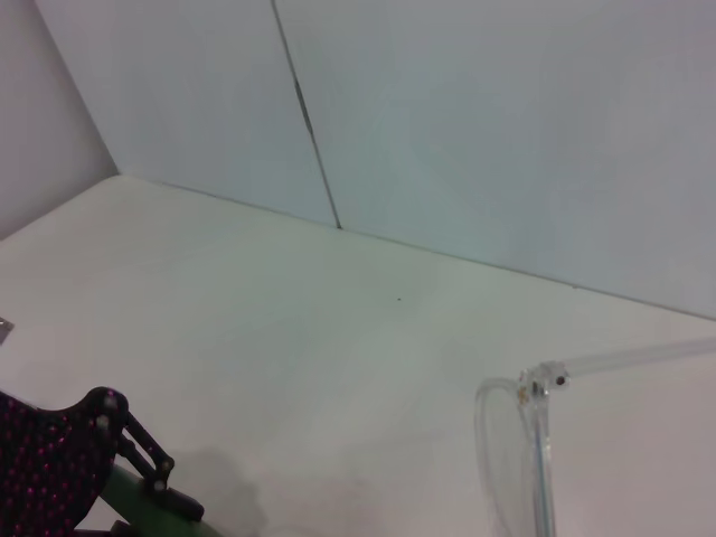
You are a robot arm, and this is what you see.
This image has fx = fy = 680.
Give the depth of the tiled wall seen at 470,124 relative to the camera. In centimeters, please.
51.1 cm, roughly.
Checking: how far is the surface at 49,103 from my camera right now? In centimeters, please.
That's 85.5 cm.
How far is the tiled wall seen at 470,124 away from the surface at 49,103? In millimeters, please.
roughly 594 mm
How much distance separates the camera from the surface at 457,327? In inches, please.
21.7 in.
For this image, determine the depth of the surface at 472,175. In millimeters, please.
Roughly 541 mm.
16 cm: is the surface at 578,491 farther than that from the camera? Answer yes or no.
yes
